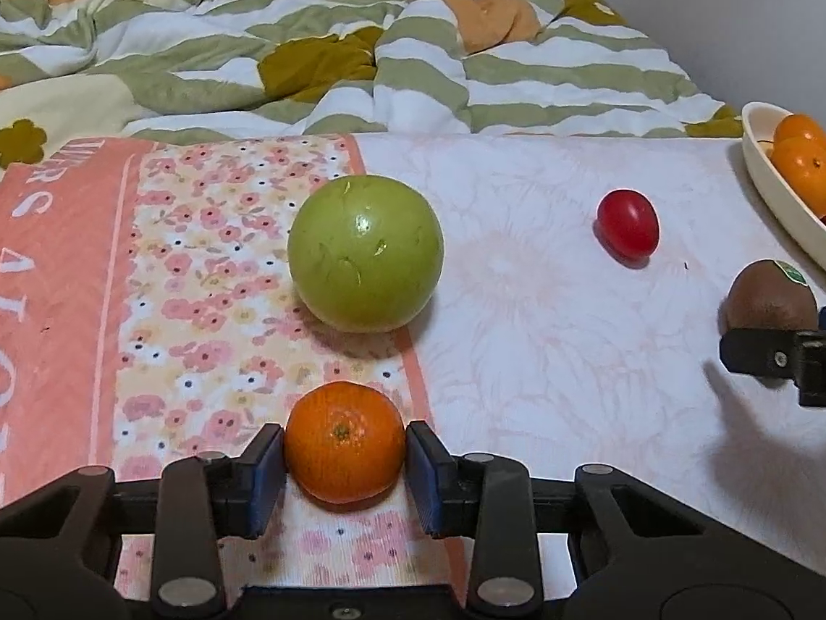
1. Which is nearer the left edge of the frame, the green fruit at pixel <366, 243> or the small red tomato at pixel <628, 219>?
The green fruit.
2. After turning the printed photo 360 degrees, which side of the green fruit at pixel <366, 243> is the small red tomato at pixel <628, 219> on, left or right?
Right.
